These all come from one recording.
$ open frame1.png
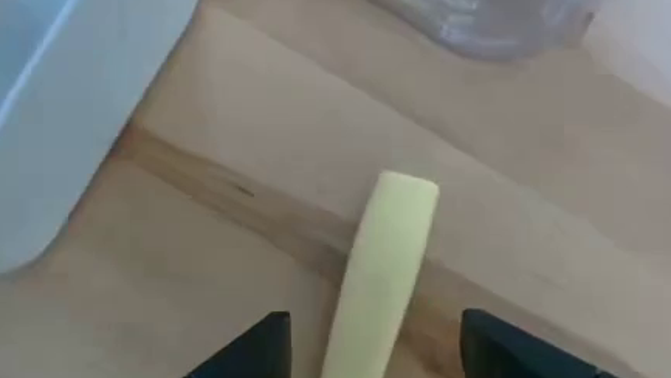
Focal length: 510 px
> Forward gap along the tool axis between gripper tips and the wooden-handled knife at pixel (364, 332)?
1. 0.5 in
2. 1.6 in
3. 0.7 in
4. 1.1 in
4
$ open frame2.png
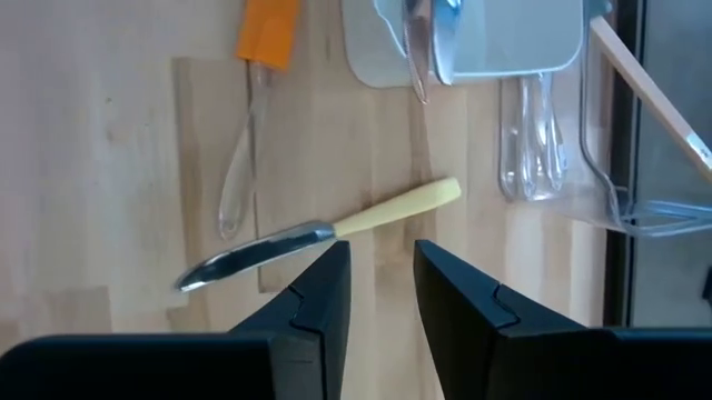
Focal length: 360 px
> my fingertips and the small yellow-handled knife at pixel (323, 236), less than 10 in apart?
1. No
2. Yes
2
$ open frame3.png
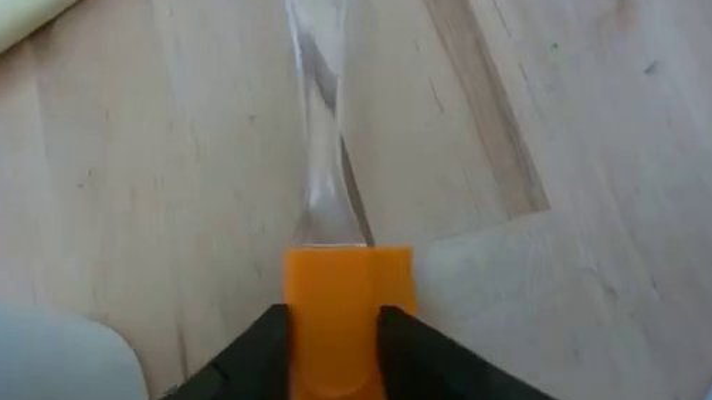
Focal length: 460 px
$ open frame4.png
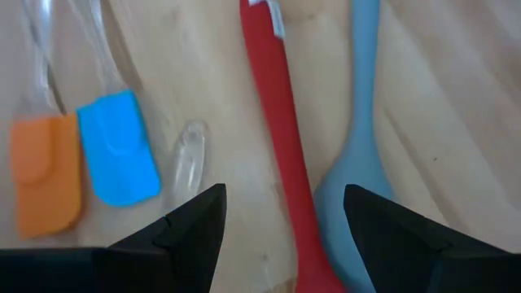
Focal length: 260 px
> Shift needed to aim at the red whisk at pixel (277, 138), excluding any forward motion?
0.1 in to the left; 0.4 in up
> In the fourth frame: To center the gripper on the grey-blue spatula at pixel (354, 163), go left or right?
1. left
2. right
2
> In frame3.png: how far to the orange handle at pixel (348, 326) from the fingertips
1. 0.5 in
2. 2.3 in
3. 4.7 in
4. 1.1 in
1
